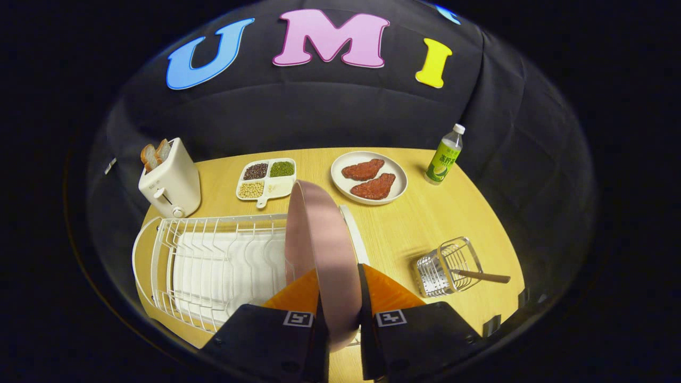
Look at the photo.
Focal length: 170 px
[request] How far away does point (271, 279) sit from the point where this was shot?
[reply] I'd estimate 24.5cm.
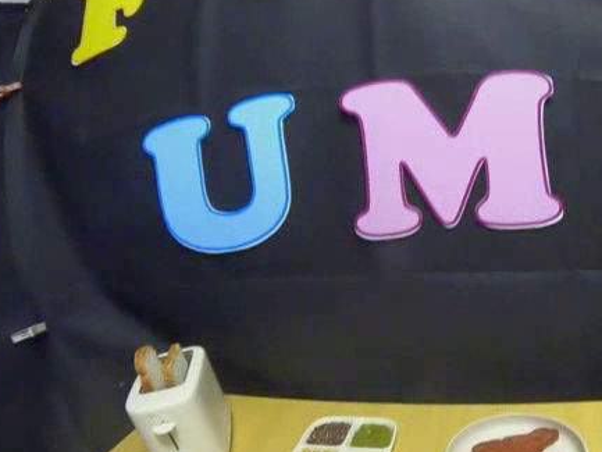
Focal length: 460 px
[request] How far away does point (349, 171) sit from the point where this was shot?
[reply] I'd estimate 77.2cm.
